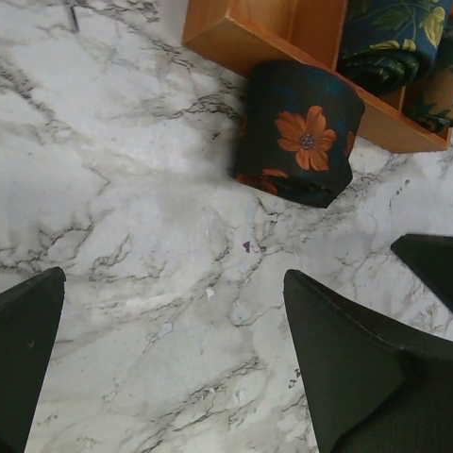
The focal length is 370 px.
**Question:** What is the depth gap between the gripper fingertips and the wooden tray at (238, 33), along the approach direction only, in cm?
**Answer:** Approximately 13.5cm.

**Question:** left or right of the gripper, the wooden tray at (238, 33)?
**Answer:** Right.

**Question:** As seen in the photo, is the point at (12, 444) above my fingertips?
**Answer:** No.

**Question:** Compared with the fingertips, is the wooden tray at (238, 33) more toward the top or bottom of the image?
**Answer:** Top.

